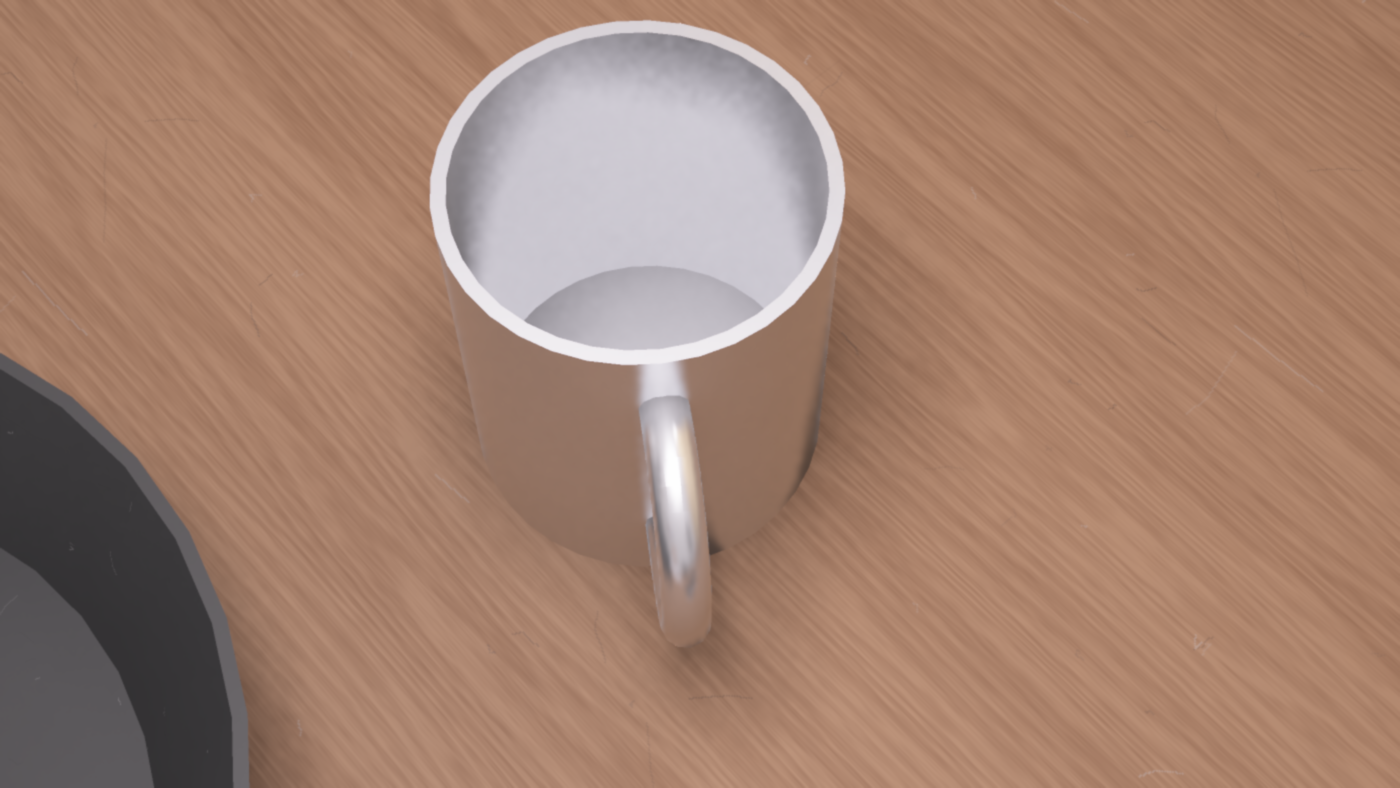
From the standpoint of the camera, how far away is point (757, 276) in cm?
46.4

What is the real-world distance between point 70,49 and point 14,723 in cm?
18.6

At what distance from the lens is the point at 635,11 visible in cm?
52.2

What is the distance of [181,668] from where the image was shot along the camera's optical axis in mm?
403

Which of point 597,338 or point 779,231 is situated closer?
point 779,231

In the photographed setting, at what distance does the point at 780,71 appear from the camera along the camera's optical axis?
0.397m

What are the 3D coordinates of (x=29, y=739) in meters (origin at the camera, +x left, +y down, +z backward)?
(0.142, 0.073, -0.421)

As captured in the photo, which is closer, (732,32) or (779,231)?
(779,231)

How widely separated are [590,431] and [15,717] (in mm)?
142

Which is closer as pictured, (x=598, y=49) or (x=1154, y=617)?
(x=598, y=49)

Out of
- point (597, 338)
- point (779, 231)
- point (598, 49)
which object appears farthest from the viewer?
point (597, 338)

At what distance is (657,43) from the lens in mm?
404

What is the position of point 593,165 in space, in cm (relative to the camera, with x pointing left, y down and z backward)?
(2.4, -5.1, -43.9)

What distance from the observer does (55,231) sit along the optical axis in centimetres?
48.9

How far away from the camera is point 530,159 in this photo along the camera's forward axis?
16.72 inches

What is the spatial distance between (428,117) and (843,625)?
0.562ft

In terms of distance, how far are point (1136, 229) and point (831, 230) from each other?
0.138m

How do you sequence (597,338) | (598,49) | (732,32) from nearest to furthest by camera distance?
(598,49) → (597,338) → (732,32)

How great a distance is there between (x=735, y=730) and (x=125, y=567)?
0.438 feet

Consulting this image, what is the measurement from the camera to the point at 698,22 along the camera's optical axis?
52.0 centimetres

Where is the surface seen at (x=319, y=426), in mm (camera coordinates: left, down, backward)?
(89, 8, -463)

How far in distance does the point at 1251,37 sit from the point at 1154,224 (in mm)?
66

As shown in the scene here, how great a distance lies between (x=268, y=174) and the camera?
19.56 inches
